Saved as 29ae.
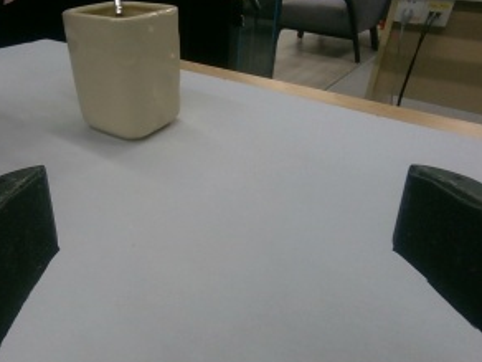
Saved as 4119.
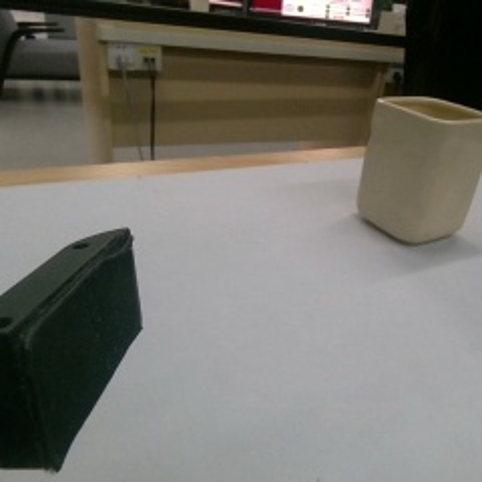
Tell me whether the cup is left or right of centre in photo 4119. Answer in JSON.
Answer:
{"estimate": "right"}
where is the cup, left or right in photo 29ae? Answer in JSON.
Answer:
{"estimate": "left"}
